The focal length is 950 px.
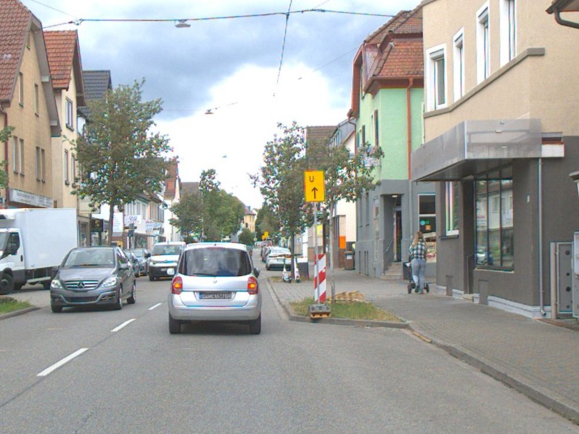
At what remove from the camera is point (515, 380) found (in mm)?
11129

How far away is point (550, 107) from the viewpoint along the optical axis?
61.6 feet

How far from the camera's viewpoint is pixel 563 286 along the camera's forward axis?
1852cm

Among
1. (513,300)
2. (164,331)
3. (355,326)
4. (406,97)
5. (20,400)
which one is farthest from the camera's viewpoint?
(406,97)

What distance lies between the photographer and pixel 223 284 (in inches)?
634

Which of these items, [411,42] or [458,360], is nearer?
[458,360]

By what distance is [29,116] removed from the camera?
44.0 m

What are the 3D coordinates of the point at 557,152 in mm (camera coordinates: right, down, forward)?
(5094, -1166, 18657)

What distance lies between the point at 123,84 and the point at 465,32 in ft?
81.9

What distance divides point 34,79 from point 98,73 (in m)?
21.4

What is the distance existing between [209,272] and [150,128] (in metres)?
29.1

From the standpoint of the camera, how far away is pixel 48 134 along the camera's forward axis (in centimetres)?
4789

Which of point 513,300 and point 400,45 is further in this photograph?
point 400,45

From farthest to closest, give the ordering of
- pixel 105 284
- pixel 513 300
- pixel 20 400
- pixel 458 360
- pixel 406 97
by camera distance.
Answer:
1. pixel 406 97
2. pixel 105 284
3. pixel 513 300
4. pixel 458 360
5. pixel 20 400

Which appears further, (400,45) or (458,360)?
(400,45)

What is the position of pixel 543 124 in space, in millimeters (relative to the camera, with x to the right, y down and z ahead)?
(4851, -1684, 18742)

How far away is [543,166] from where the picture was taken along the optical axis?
18.6 meters

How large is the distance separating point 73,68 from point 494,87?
38587 millimetres

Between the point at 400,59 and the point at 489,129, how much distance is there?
73.6ft

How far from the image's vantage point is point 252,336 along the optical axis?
16244mm

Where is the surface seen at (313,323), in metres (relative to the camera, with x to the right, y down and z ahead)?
(0.47, 2.02, 19.14)

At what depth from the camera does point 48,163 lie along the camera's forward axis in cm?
4771

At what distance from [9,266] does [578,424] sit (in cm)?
2749
